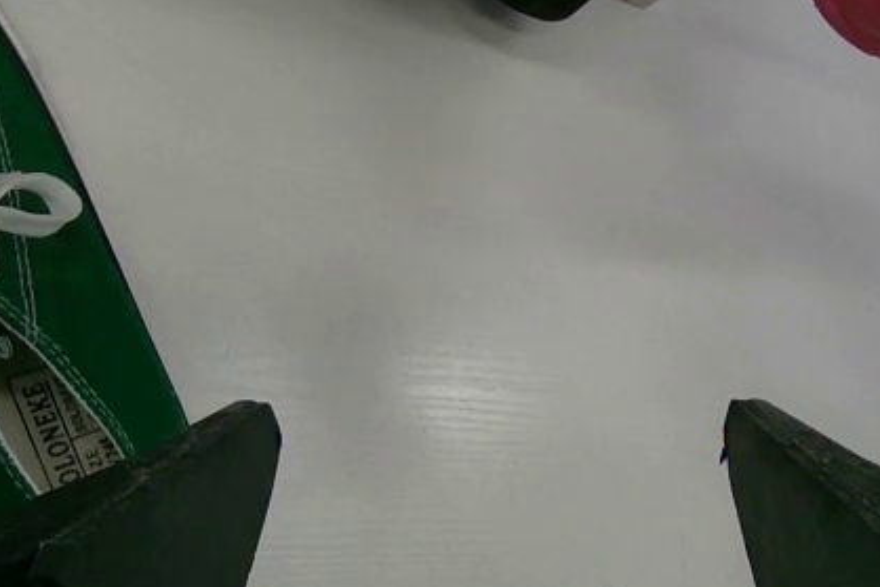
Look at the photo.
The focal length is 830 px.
To sit in the horizontal centre of the image, should the green canvas sneaker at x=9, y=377 move right or left?
a) left
b) right
b)
jaws left of the label?
a) No
b) Yes
a)
